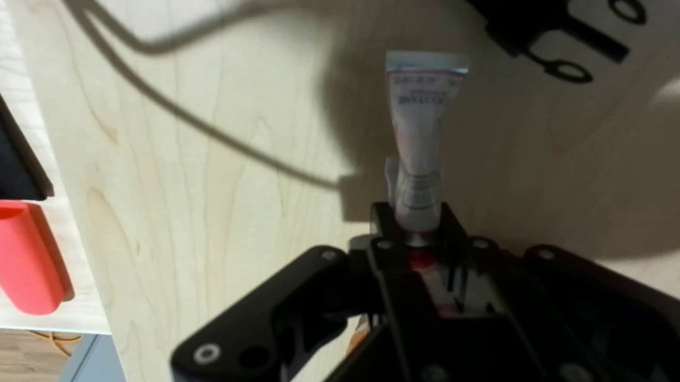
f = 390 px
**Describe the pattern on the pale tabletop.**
The tabletop has a light wood grain pattern.

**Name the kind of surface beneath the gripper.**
A pale wooden tabletop

**Which of point (198,72) and point (221,332) is at the greater distance from the camera?**
point (198,72)

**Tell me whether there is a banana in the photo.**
No, there is no banana in view.

**What's the range from the camera to point (263,33)? Round it.**
15 centimetres

**From where this photo was taken, how far away is the white tube at (418,140)? Round it.**
14 centimetres

